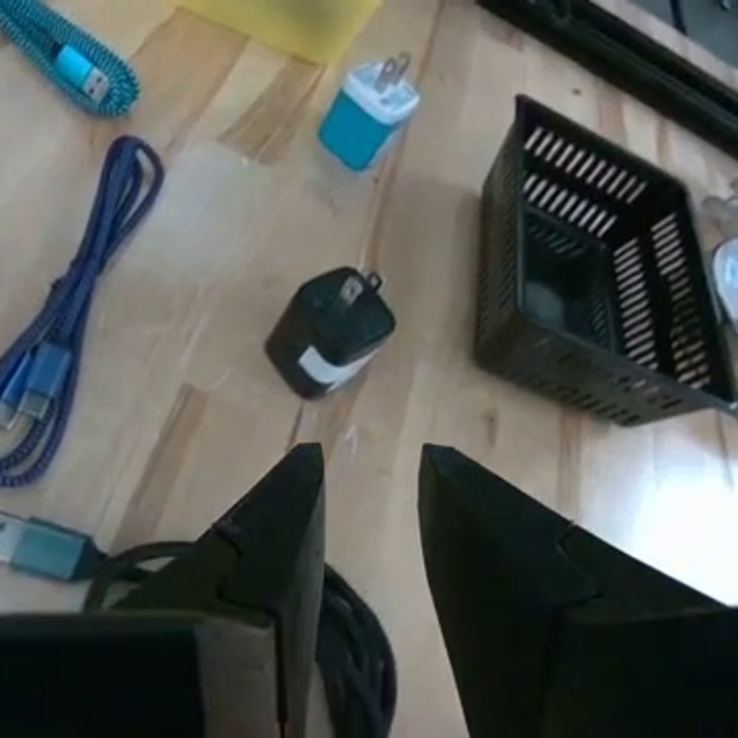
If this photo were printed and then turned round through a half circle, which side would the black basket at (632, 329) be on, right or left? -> left
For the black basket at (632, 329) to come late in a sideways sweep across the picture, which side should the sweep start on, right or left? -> left
